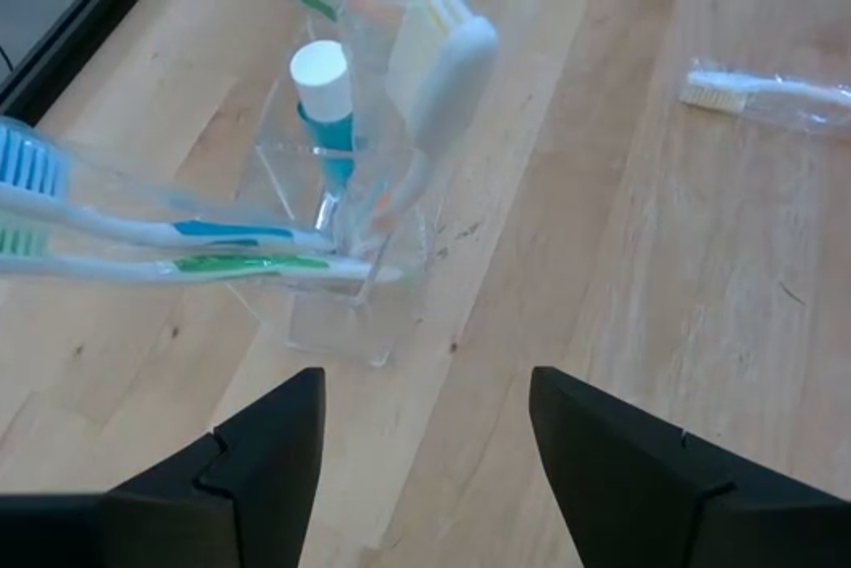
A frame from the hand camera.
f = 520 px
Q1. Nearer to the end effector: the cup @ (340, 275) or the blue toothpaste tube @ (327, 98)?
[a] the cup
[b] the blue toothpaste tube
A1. a

